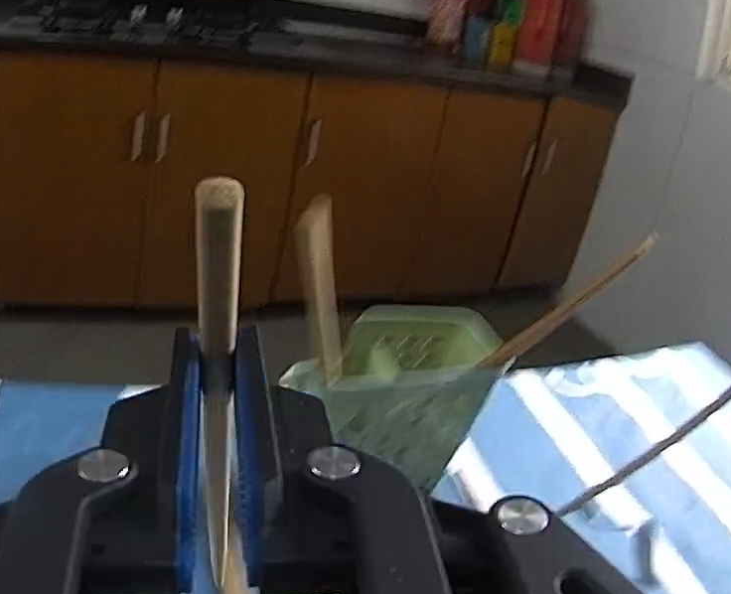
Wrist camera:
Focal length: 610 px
Find the green holder and give the pixel. (402, 393)
